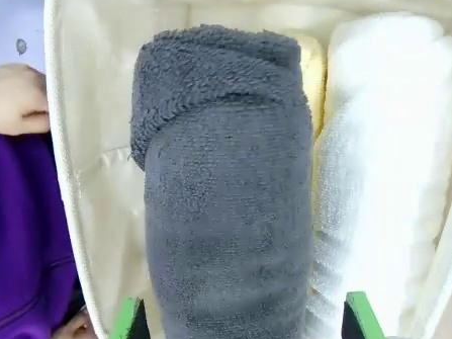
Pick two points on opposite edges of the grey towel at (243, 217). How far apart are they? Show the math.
Real size ≈ 6.7 cm
Edge pixels: (146, 217), (310, 217)
Size in the image = 310 - 146 = 164 px
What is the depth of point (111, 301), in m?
0.276
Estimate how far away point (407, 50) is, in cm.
15.3
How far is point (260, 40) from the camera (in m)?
0.122
